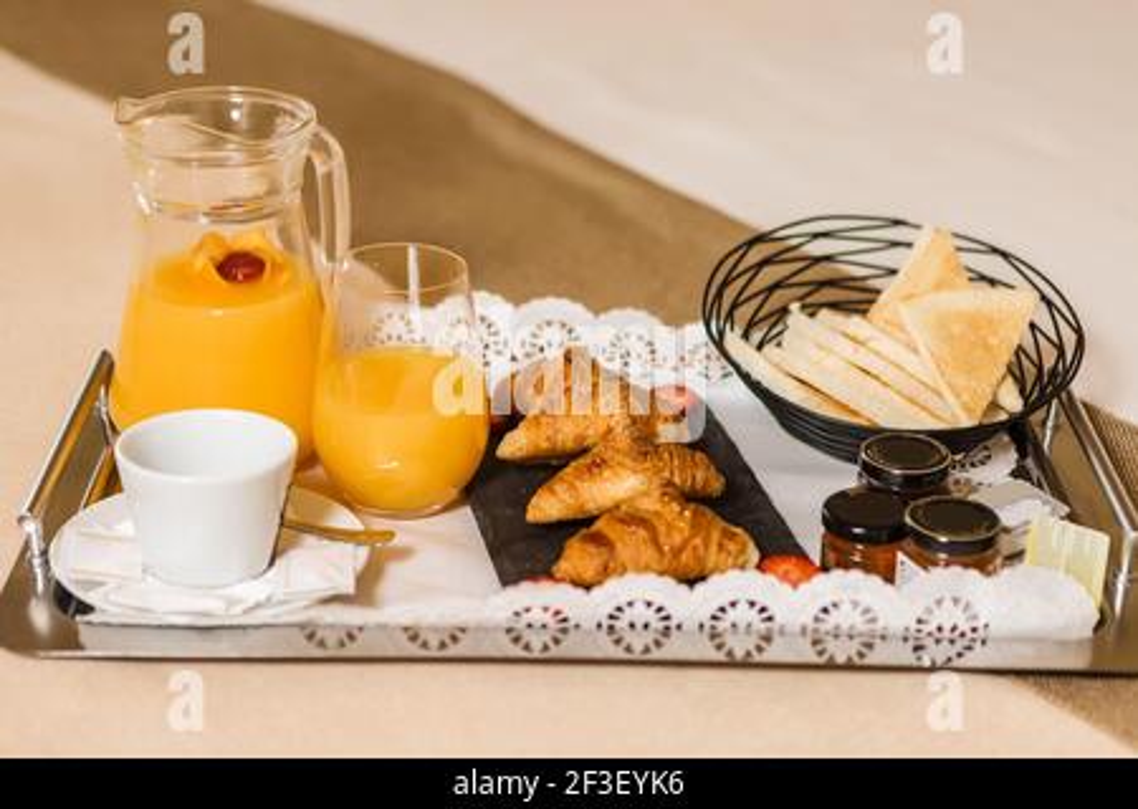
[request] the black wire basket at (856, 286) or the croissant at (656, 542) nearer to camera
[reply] The croissant
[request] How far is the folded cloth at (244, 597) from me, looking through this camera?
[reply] 1.17 metres
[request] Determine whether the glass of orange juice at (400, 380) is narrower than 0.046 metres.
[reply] No
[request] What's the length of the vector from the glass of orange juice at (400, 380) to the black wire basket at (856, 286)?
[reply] 0.32 metres
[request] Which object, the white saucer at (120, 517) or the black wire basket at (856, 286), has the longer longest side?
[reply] The black wire basket
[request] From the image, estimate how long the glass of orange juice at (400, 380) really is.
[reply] 0.12 metres
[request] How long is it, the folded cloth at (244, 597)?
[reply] 0.12 metres
